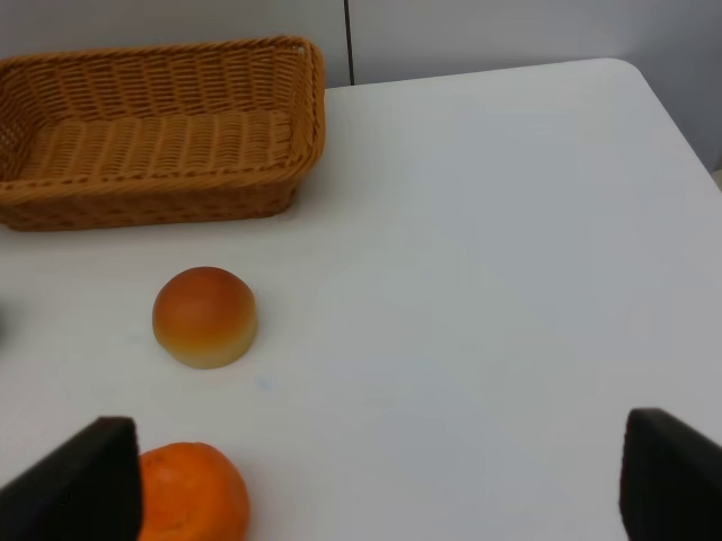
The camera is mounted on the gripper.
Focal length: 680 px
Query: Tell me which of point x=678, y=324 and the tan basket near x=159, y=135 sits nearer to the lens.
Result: Point x=678, y=324, I think.
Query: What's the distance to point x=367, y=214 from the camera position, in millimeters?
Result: About 545 mm.
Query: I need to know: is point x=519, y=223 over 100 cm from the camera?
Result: No.
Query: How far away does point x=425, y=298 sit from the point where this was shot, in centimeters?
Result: The camera is 48 cm from point x=425, y=298.
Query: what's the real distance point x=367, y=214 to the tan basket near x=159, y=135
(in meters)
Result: About 0.22 m.
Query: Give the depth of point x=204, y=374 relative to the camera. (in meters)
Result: Close to 0.45 m.
